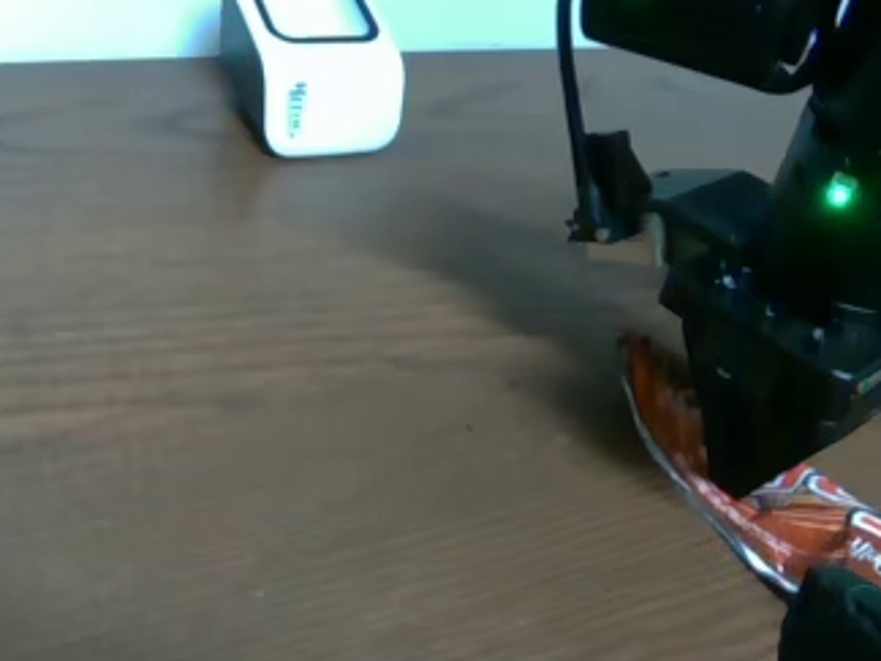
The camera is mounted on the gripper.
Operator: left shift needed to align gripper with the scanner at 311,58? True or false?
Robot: true
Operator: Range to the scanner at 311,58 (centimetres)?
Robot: 49.6 cm
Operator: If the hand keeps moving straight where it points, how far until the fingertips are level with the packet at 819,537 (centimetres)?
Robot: 18.1 cm
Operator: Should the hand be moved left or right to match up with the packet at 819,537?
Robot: right
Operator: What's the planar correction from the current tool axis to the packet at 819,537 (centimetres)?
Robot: right 17.0 cm / down 14.7 cm
